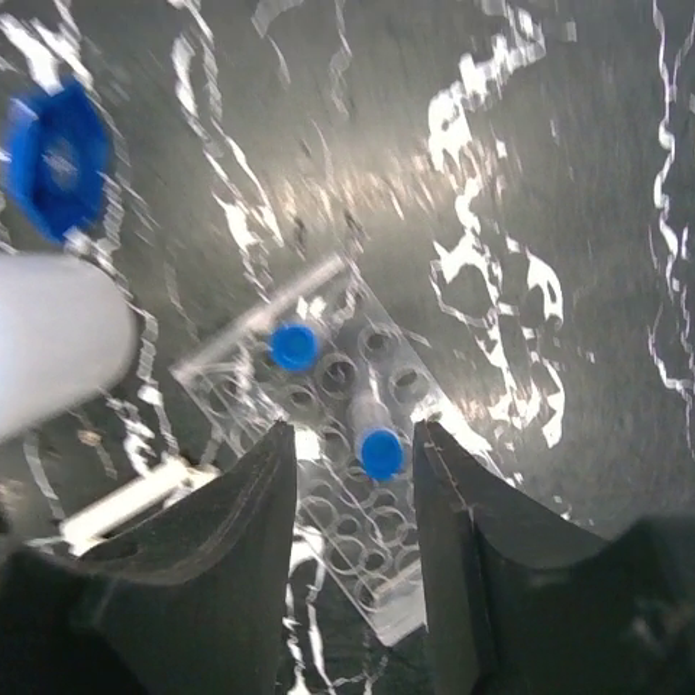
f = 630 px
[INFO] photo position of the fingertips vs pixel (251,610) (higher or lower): Higher.
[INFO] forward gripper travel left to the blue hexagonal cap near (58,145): 11.6 cm.
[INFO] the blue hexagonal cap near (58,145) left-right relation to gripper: Left.
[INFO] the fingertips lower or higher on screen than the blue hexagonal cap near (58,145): Lower.
